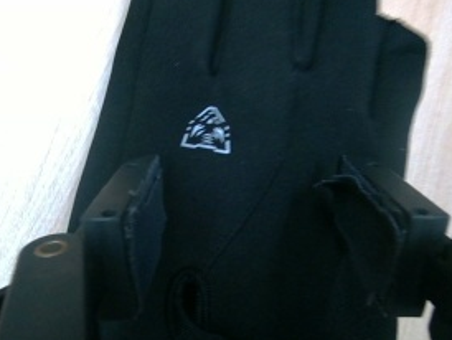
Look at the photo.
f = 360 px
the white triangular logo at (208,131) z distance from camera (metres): 0.104
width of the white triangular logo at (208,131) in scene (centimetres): 1.2
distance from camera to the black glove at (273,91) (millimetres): 108
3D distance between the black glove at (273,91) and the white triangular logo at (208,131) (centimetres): 2.3
